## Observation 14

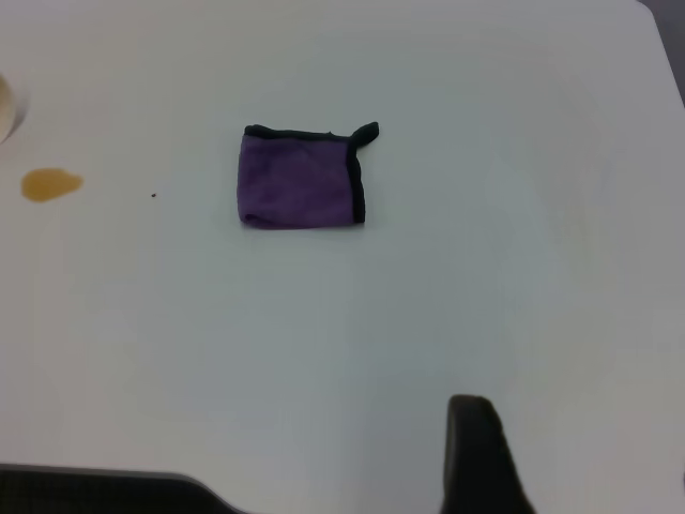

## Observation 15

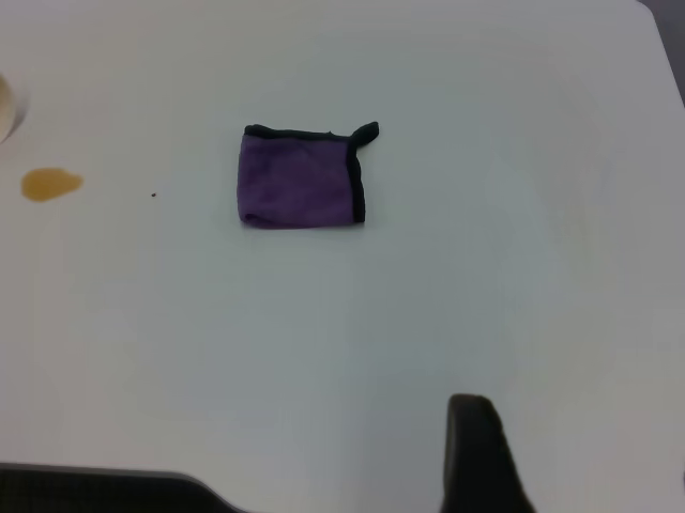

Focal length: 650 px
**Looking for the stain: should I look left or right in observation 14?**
Left.

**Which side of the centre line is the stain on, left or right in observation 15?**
Left.

